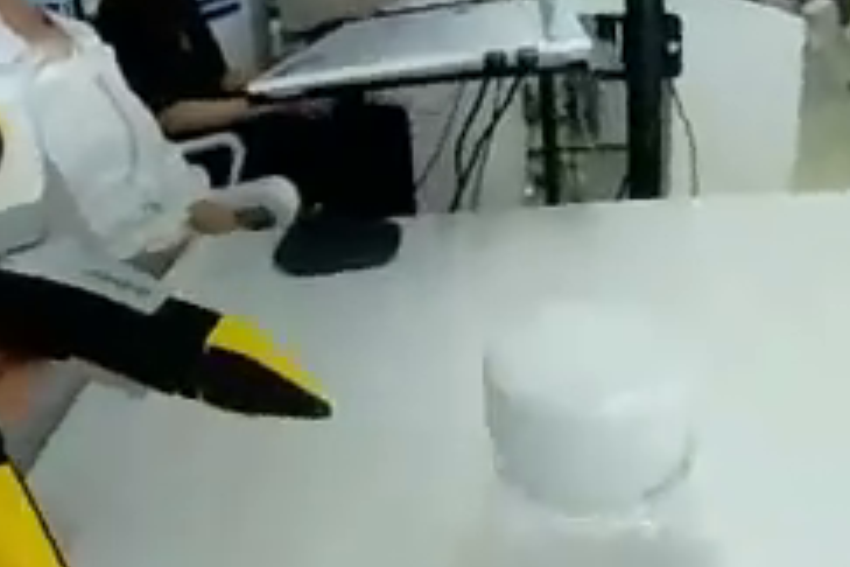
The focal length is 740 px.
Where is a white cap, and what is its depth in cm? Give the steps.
Location: (589, 400)
Opposite edges: (487, 406), (690, 406)
Size in pixels = 690 − 487 = 203 px
Physical size ≈ 2.9 cm
Depth = focal length × physical size / size in pixels = 740 × 2.9 / 203 = 10.6 cm
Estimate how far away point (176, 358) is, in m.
0.215
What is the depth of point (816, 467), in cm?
32.6
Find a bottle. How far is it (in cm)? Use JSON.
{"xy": [596, 558], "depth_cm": 10.9}
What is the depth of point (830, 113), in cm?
388.2
